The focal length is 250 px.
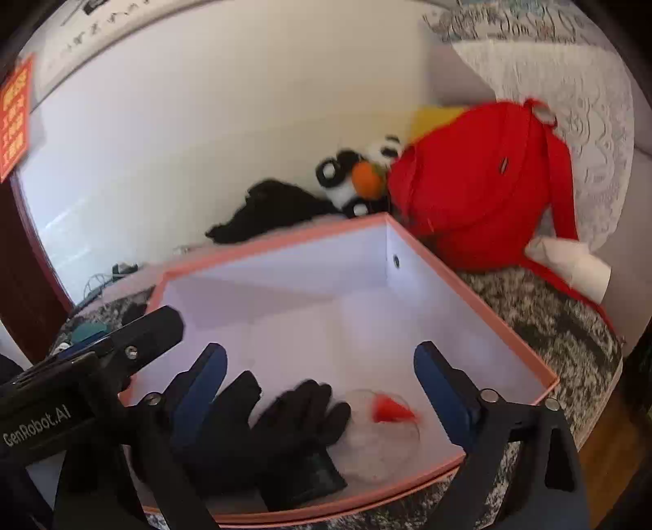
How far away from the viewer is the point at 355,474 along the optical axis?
0.604ft

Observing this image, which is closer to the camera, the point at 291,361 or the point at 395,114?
the point at 291,361

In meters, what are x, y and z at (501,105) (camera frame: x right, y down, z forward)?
(0.416, -0.392, 0.359)

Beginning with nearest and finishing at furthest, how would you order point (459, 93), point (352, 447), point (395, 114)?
point (352, 447), point (459, 93), point (395, 114)

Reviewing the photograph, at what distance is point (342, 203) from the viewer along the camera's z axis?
0.658 metres

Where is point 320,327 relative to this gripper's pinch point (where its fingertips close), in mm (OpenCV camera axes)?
(-1, 40, 233)

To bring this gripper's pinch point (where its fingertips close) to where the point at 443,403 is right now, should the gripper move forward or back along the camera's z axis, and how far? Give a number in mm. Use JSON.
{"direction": "back", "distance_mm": 52}

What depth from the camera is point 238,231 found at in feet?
2.231

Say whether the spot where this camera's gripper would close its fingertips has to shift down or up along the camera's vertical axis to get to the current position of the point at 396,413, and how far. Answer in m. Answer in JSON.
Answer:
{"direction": "down", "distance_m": 0.107}

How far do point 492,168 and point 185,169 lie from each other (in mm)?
796

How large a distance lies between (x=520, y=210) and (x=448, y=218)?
0.525ft

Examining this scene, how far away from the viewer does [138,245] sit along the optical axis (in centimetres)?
70.0

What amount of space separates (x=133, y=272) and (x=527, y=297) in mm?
1090

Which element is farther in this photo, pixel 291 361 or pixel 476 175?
pixel 476 175

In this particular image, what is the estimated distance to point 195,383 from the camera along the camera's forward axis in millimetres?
77

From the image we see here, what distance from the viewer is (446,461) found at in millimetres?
170

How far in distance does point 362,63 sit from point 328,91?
165mm

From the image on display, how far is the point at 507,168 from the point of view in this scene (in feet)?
1.120

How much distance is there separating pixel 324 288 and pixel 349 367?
0.471ft

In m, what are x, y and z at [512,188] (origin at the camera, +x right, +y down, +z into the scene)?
(0.356, -0.162, 0.344)

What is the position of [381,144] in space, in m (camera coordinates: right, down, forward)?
(0.174, -0.375, 0.635)

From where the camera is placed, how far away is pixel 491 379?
0.190m

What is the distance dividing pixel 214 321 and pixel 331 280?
20.2 centimetres

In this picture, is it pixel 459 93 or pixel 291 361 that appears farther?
pixel 459 93

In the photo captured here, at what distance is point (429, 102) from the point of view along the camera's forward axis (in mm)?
695

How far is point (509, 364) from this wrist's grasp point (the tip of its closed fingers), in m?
0.176

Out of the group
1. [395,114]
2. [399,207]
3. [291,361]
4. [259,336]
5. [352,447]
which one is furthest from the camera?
[395,114]
